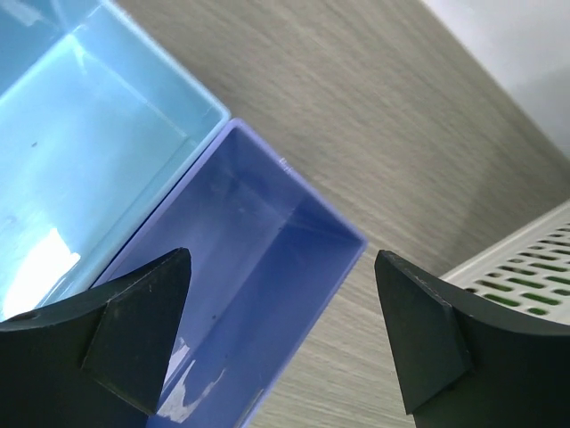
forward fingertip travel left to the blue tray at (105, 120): 5.5 centimeters
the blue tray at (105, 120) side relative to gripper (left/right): left
